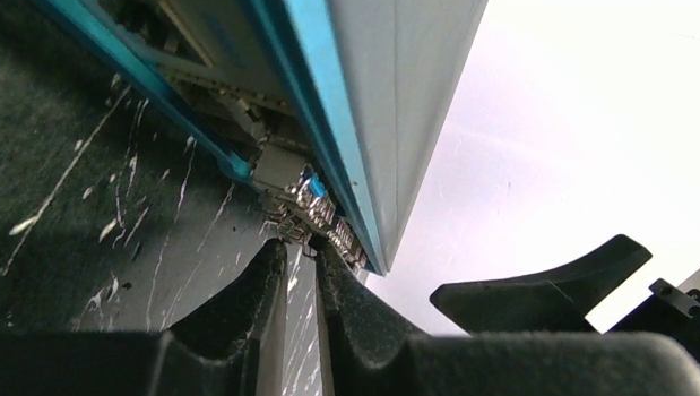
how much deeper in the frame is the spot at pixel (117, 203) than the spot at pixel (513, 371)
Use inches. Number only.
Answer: 2.3
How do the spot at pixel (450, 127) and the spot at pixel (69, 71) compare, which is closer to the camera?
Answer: spot at pixel (69, 71)
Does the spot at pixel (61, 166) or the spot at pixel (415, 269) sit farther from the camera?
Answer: spot at pixel (415, 269)
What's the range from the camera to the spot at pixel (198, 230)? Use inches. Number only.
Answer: 5.2
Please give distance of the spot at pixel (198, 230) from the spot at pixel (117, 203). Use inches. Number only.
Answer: 1.6
